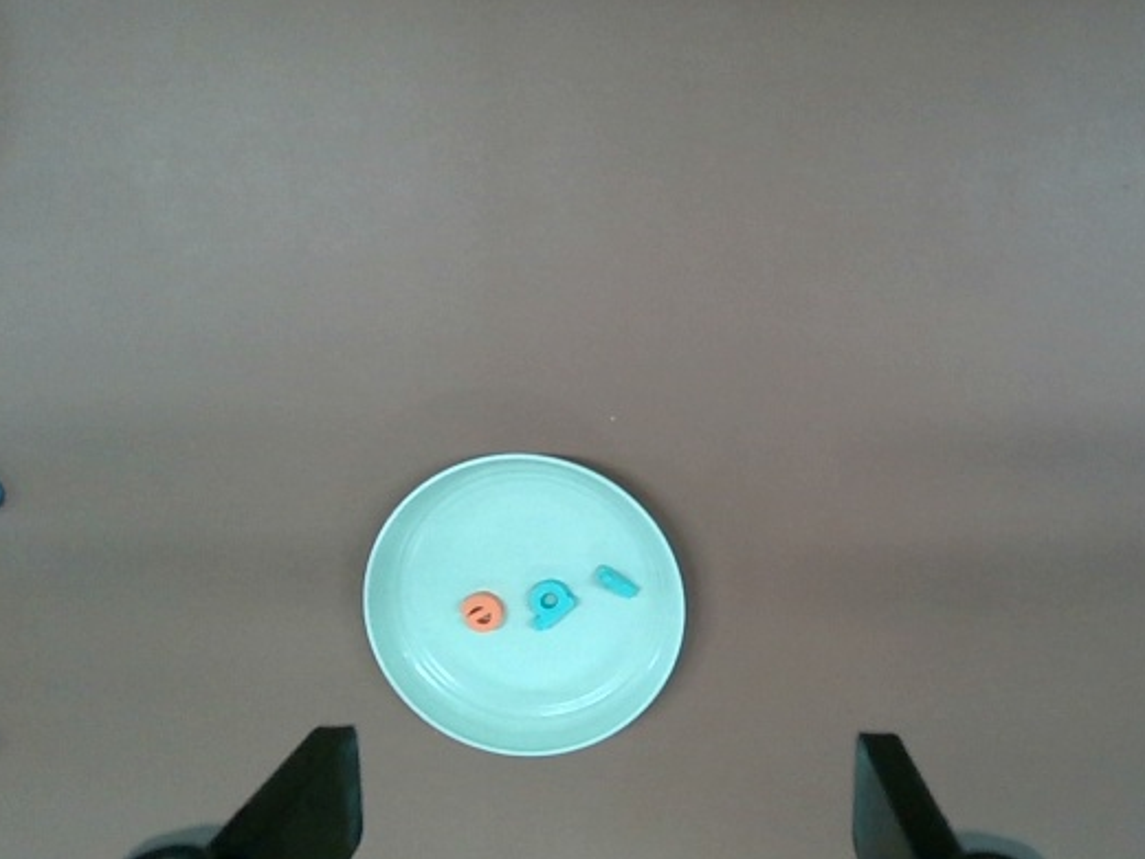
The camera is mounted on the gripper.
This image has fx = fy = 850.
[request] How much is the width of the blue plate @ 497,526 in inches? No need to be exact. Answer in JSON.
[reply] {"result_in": 8}
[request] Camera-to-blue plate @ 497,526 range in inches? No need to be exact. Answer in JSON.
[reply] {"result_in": 21}
